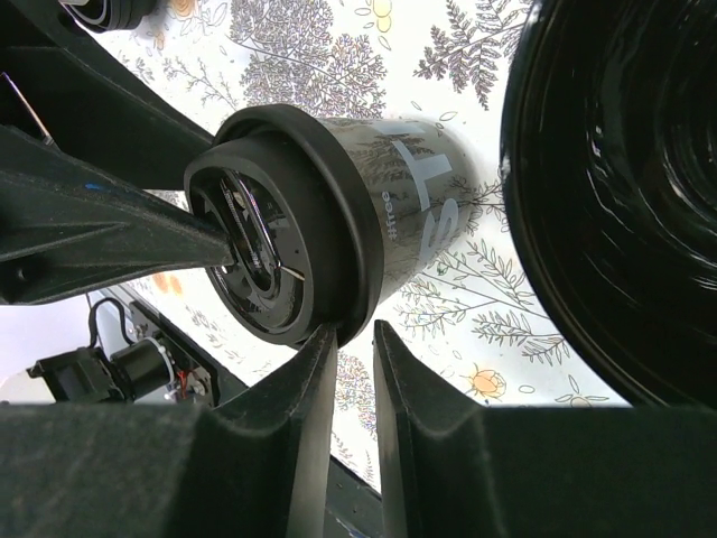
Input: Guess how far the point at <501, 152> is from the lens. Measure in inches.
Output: 2.7 in.
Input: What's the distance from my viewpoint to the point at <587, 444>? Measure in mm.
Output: 32 mm.
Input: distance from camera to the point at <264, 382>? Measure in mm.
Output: 91 mm.
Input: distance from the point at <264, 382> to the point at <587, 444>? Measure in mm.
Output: 70 mm.
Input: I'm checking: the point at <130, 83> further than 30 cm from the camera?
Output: No.
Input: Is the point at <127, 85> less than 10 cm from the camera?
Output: No.
